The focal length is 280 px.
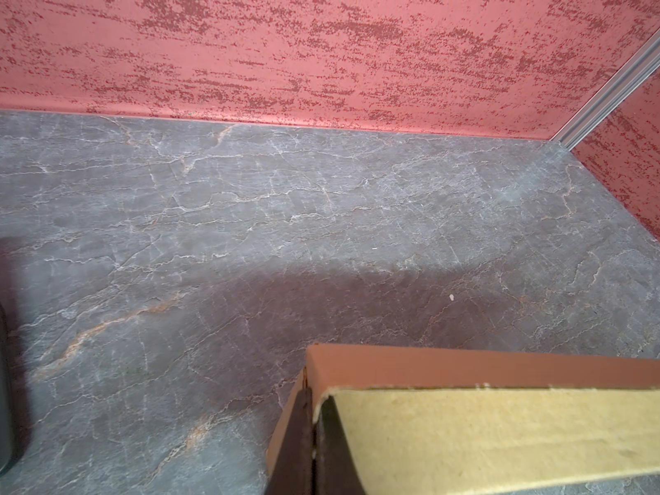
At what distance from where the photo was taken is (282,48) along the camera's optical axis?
1.169 ft

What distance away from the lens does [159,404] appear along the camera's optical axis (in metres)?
0.197

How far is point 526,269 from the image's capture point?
14.90 inches

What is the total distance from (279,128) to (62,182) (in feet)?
0.864

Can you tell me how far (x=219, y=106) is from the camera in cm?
39.5

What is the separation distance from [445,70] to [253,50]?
29.4 cm

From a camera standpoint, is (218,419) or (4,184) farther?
(4,184)

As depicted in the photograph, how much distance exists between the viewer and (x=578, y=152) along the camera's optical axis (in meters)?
0.647

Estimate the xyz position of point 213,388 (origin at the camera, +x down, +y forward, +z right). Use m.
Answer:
(0.102, 0.211, -0.091)

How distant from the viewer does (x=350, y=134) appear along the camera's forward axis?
0.442 metres

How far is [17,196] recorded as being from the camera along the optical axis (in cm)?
24.8

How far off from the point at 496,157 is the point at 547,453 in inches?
20.20

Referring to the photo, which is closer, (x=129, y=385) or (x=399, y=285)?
(x=129, y=385)

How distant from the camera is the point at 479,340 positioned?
0.984 ft

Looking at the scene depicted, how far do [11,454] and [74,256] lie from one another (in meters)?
0.140

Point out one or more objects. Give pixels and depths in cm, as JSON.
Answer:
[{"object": "box", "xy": [520, 433], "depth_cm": 10.8}]

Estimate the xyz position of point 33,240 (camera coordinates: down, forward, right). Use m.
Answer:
(-0.006, 0.232, -0.265)

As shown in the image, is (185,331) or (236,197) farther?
(236,197)
